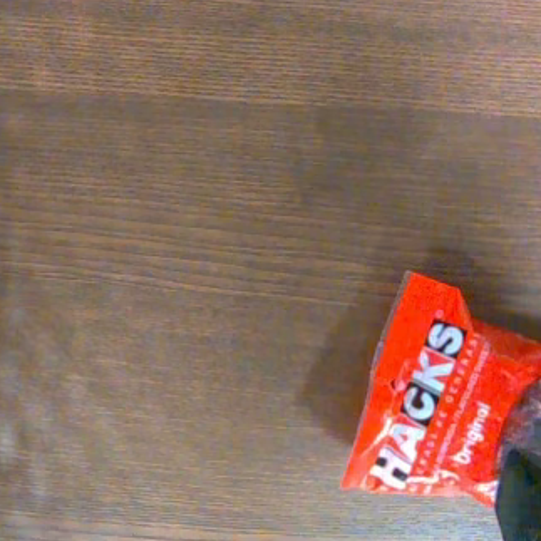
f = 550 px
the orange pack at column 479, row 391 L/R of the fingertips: right
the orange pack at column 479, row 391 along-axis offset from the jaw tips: 14 cm
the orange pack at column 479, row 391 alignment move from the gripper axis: right by 12 cm; down by 8 cm
